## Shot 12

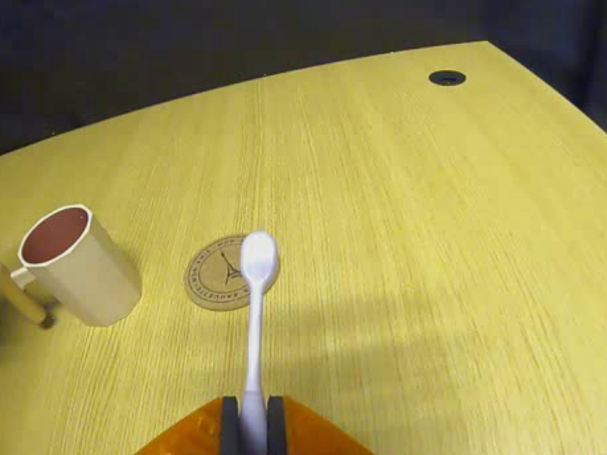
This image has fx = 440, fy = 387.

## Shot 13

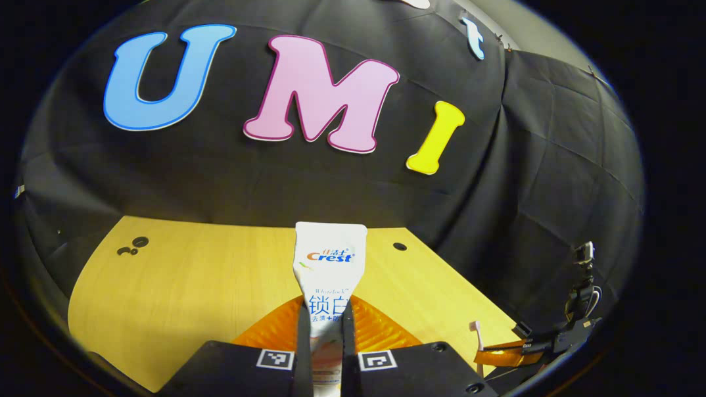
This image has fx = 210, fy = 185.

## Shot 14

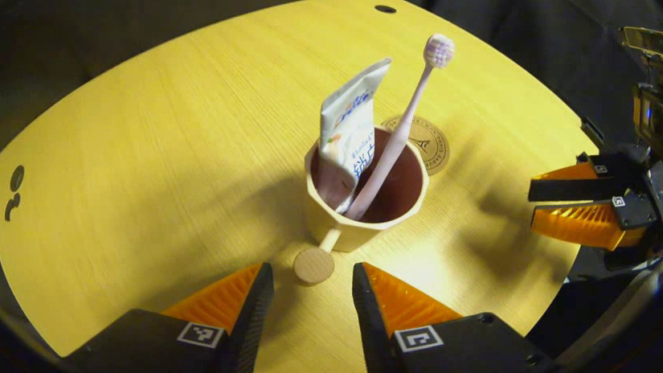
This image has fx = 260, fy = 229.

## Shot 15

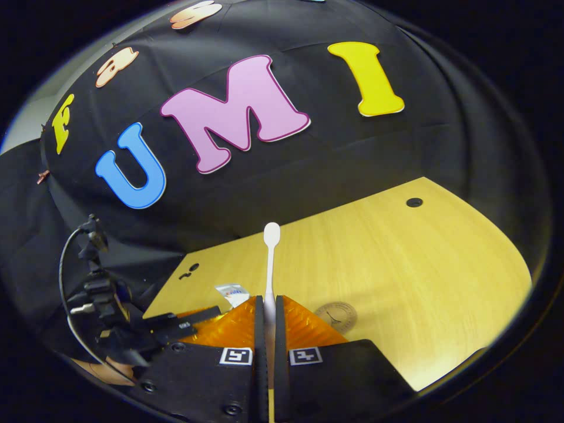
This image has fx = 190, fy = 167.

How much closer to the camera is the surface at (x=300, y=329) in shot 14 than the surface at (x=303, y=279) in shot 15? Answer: 24.4 cm
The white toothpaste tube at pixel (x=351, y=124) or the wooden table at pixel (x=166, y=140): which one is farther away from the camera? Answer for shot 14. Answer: The wooden table
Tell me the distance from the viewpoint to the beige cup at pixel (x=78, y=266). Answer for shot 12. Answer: Approximately 31.4 cm
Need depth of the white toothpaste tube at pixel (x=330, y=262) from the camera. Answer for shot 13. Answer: Approximately 13.3 cm
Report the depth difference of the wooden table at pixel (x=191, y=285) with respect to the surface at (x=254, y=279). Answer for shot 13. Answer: Approximately -9.9 cm
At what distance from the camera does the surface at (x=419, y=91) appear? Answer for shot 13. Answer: Approximately 53.0 cm
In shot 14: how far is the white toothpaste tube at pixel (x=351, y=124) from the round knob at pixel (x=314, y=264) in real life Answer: Approximately 8.2 cm
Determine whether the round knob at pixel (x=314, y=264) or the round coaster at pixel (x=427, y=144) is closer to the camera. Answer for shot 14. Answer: The round knob
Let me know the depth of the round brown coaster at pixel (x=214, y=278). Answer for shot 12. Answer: Approximately 39.2 cm
